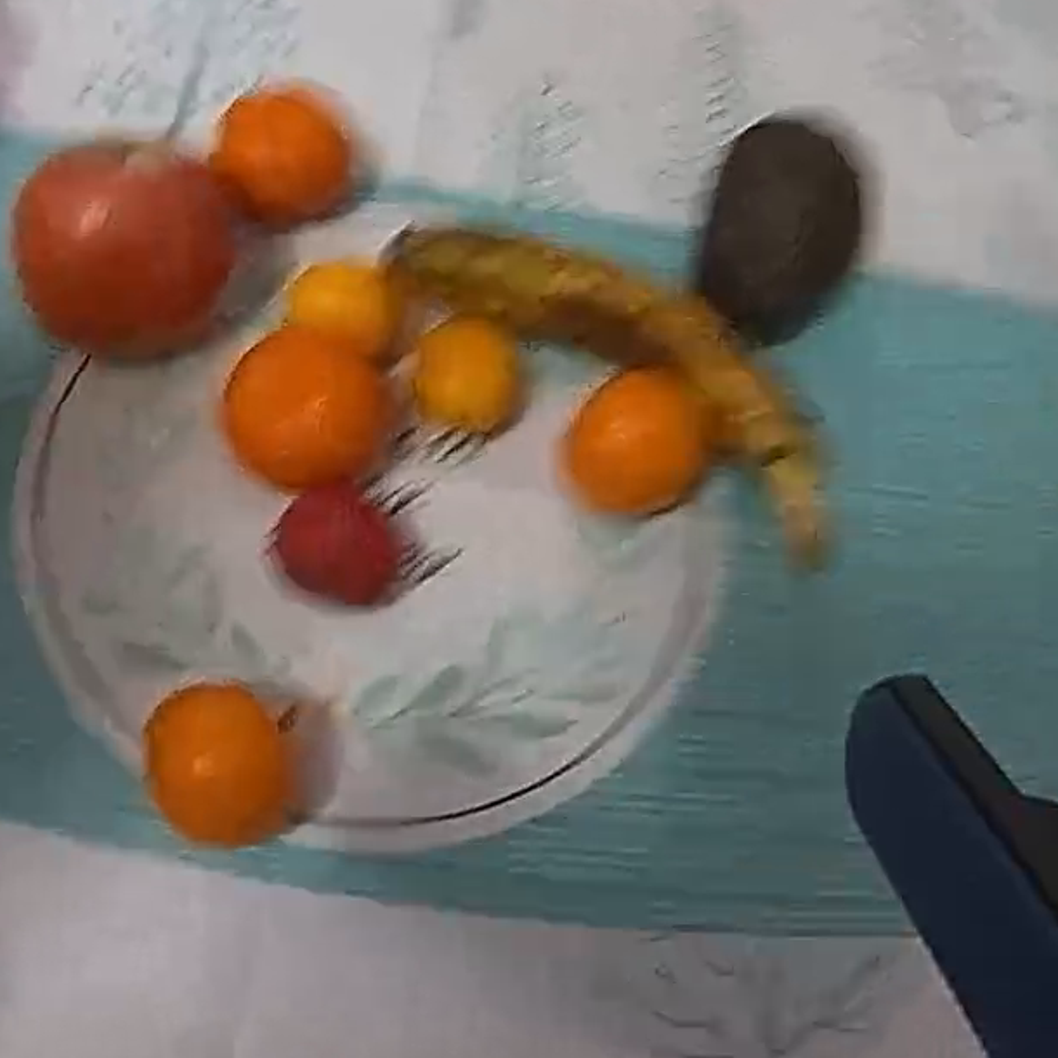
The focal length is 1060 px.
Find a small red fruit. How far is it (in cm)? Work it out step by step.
Location: (339, 543)
Endpoints: (288, 505), (390, 594)
Size in the image = sqrt((390 - 288)^2 + (594 - 505)^2) = 135 px
Actual size ≈ 3.4 cm
Depth = focal length * actual size / size in the image = 1060 * 3.4 / 135 = 26.7 cm
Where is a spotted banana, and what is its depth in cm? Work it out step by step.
Location: (625, 332)
Endpoints: (446, 225), (821, 473)
Size in the image = sqrt((821 - 446)^2 + (473 - 225)^2) = 450 px
Actual size ≈ 12.3 cm
Depth = focal length * actual size / size in the image = 1060 * 12.3 / 450 = 29.0 cm
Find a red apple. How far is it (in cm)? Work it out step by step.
Location: (124, 248)
Endpoints: (11, 250), (254, 250)
Size in the image = 254 - 11 = 243 px
Actual size ≈ 7.0 cm
Depth = focal length * actual size / size in the image = 1060 * 7.0 / 243 = 30.5 cm
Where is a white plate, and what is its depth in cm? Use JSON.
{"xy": [522, 656], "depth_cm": 27.4}
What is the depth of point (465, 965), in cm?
22.8
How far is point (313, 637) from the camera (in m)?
0.273
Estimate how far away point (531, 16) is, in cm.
41.7
